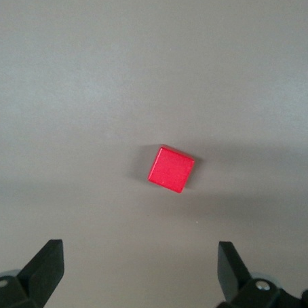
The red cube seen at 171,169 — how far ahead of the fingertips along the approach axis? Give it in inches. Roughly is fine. 8 in.
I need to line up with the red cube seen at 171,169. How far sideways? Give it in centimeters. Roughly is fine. 3 cm right.
